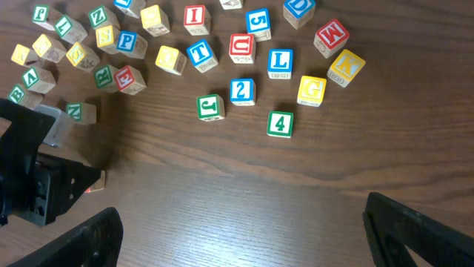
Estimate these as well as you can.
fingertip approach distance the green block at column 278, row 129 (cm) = 20.4
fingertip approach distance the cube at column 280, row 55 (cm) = 24.9
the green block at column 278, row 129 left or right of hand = right
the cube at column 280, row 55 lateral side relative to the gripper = right
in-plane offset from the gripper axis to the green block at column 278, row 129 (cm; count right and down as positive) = 5.4, 5.0
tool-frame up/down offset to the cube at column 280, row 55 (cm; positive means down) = -3.2
